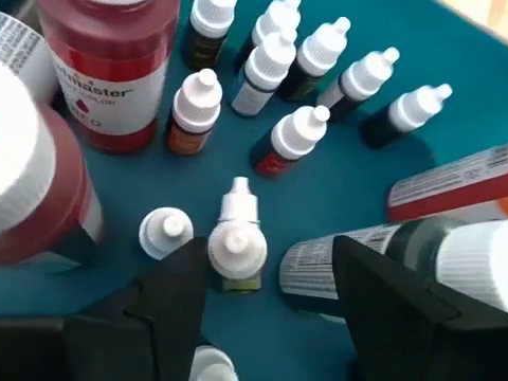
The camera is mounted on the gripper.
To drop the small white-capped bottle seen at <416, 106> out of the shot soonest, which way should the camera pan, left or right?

left

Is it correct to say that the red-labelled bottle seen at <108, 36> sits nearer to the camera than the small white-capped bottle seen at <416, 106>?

yes

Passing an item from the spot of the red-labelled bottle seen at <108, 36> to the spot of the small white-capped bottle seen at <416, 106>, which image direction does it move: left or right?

right

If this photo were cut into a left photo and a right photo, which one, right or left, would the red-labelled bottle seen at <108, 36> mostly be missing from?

right

